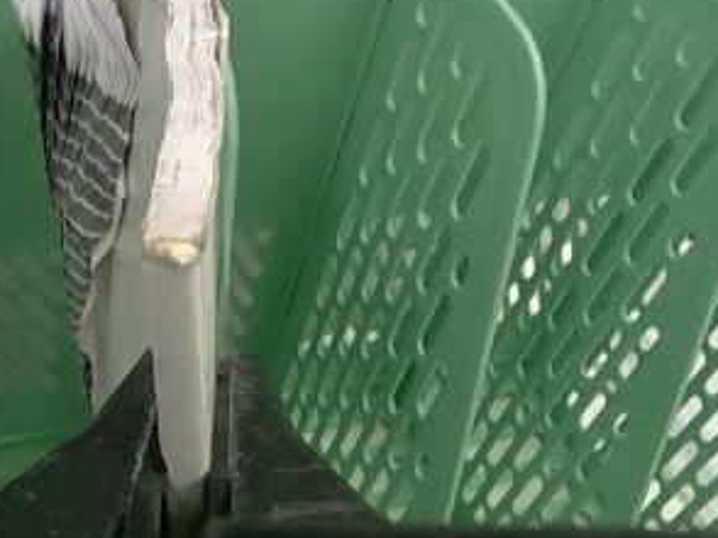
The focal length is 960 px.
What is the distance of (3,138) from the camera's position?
273 mm

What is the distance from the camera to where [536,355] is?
0.39 meters

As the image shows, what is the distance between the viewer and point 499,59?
25.4 cm

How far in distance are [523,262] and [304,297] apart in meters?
0.09

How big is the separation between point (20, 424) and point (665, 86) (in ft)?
0.90

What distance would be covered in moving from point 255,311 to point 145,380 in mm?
274

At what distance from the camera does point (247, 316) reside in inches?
15.77

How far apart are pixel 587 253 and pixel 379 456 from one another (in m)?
0.10

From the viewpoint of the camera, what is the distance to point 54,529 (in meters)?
0.08

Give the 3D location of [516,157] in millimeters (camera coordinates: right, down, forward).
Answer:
(40, -28, 252)

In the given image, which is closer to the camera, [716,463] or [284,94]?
[284,94]

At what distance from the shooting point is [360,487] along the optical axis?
0.36 m

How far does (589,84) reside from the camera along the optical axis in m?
0.34

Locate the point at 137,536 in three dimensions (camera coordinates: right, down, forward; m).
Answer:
(-0.020, 0.024, 0.083)

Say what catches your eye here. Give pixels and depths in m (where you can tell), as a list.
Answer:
- green file rack [504, 160]: 0.256 m
- curling booklet [133, 64]

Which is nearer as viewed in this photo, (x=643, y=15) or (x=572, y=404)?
(x=643, y=15)

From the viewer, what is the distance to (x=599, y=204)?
13.75 inches

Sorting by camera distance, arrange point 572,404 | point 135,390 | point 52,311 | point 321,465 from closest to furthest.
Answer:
point 321,465 → point 135,390 → point 52,311 → point 572,404
